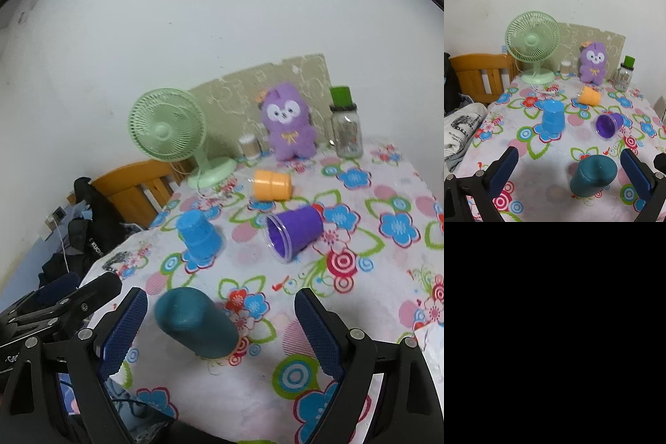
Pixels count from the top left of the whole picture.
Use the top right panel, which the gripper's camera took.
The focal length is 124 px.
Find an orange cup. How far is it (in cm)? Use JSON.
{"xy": [590, 97], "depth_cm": 42.8}
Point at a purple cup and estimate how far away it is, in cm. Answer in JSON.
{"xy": [607, 125], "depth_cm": 38.1}
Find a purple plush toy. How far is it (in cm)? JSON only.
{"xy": [593, 65], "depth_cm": 55.9}
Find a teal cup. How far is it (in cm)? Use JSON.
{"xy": [592, 175], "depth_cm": 15.5}
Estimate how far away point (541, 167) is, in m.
0.260
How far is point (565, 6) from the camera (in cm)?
44.6
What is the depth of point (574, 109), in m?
0.436
